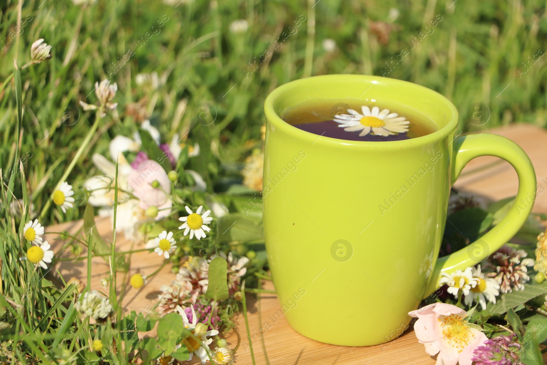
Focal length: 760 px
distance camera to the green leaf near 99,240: 15 in
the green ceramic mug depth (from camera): 12 in
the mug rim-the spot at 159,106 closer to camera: The mug rim
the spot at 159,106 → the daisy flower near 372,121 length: 9 in
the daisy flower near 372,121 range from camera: 13 in
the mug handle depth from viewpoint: 13 in
